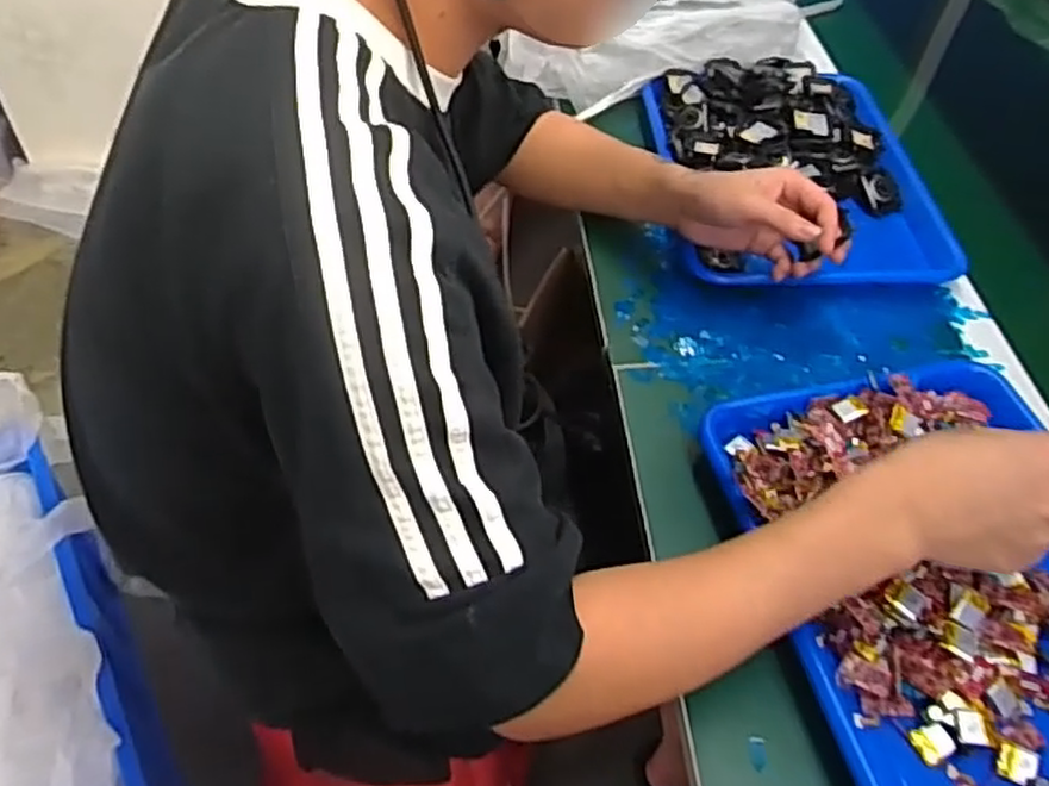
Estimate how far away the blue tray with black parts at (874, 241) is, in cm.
83.7
